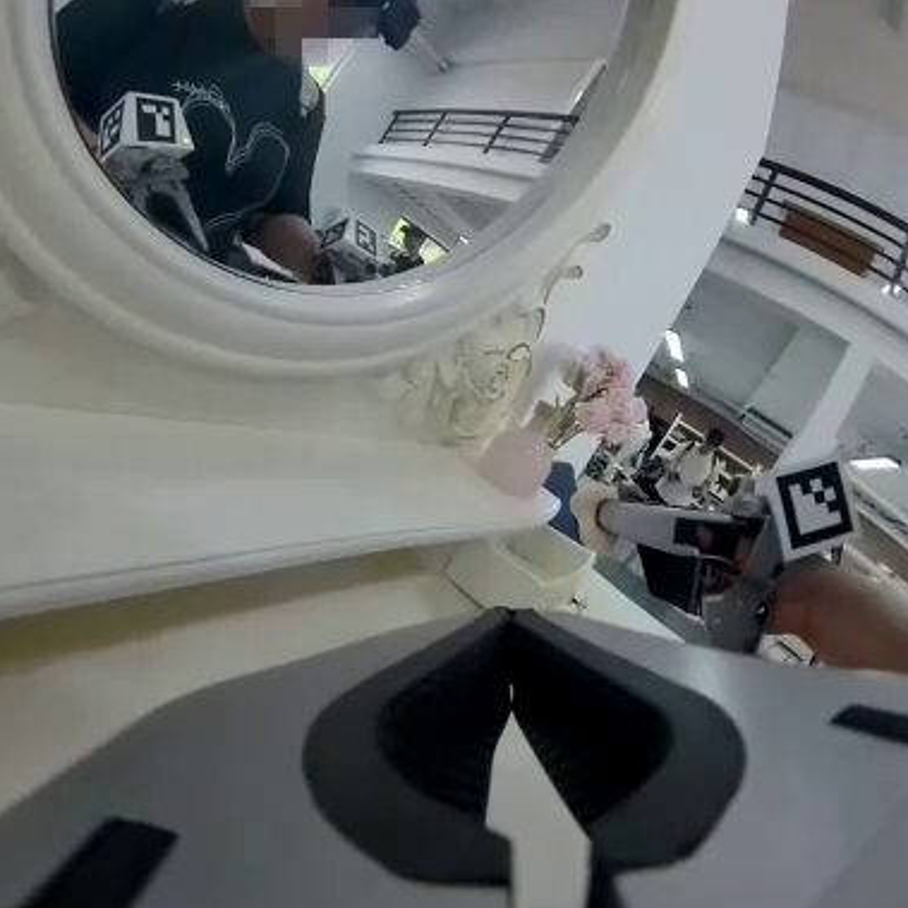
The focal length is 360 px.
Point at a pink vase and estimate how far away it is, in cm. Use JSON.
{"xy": [518, 461], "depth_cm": 39.5}
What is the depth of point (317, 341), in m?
0.218
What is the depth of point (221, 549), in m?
0.134
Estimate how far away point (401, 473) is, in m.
0.311
